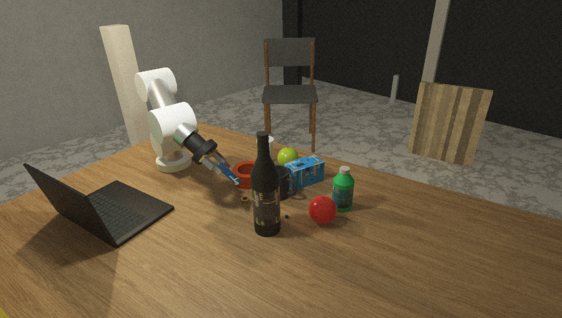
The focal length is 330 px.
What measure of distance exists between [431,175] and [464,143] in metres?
0.358

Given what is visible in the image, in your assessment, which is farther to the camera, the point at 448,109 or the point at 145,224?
the point at 448,109

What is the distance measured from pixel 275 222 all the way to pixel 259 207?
0.236 ft

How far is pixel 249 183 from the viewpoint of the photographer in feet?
3.665

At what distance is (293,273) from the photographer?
2.644ft

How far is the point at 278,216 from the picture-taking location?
91.0 cm

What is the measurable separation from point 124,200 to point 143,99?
0.349 meters

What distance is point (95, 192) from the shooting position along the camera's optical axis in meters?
1.111

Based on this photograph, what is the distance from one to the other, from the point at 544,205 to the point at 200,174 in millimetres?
2135

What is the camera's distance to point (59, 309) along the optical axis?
2.401ft

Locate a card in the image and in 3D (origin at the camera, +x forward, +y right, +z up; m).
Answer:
(229, 174), at (0.974, -0.152, -0.046)

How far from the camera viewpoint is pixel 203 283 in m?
0.784

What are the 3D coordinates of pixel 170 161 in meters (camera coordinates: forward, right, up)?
(1.237, -0.415, -0.011)

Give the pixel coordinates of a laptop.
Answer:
(111, 205)

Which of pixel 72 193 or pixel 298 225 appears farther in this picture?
pixel 298 225

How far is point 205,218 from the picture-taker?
99.8 cm

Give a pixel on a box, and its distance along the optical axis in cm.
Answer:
(305, 171), 110.3 cm

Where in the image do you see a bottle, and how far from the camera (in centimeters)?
(343, 189), 96.7 centimeters

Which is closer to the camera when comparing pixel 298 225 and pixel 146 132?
pixel 298 225

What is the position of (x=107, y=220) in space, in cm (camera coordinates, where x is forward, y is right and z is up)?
(97.9, -51.5, -18.2)

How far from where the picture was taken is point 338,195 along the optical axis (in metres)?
0.981
